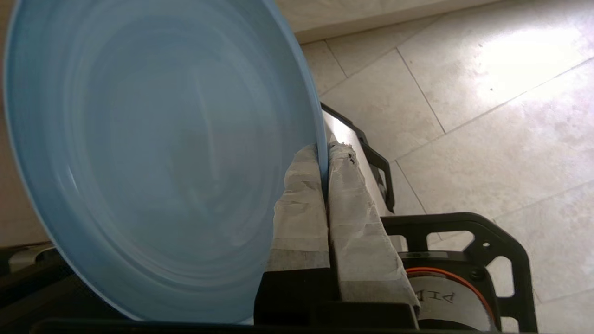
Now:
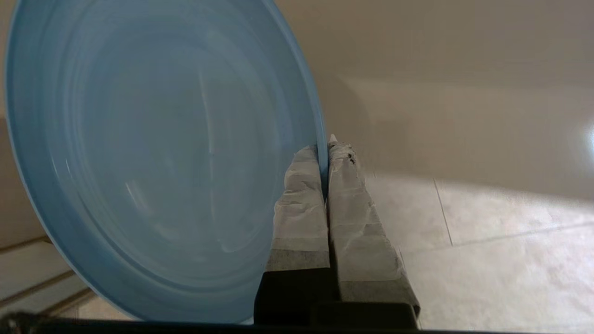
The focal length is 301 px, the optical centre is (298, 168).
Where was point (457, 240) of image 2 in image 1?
[450, 127]
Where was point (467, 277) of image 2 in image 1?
[470, 162]
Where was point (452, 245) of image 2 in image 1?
[445, 133]
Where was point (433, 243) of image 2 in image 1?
[425, 137]
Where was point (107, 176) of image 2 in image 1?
out of view
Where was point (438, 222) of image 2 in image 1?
[425, 113]
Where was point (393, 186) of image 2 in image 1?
[368, 89]
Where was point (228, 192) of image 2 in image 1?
out of view
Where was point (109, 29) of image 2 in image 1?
out of view
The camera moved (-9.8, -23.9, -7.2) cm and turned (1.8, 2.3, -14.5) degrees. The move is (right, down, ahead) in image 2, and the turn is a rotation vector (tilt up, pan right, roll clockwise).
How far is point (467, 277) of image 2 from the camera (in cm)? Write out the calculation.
In image 1: (470, 162)
Lens distortion: small
Without the rotation = (470, 162) rotated by (-1.8, -2.3, 14.5) degrees = (450, 212)
Parallax in y = 212 - 277 = -65 px
Pixels from centre = 212 - 168 = 44 px
Depth = (focal length * move down - pixels from centre * move ahead) / parallax = (301 * (-23.9) - 44 * (-7.2)) / (-65) = (-7193.9 - (-316.8)) / (-65) = -6877.1 / (-65) = 105.8 cm
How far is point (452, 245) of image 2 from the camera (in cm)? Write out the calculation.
In image 1: (445, 133)
Lens distortion: small
Without the rotation = (445, 133) rotated by (-1.8, -2.3, 14.5) degrees = (433, 179)
Parallax in y = 179 - 245 = -66 px
Pixels from centre = 179 - 168 = 11 px
Depth = (focal length * move down - pixels from centre * move ahead) / parallax = (301 * (-23.9) - 11 * (-7.2)) / (-66) = (-7193.9 - (-79.2)) / (-66) = -7114.7 / (-66) = 107.8 cm
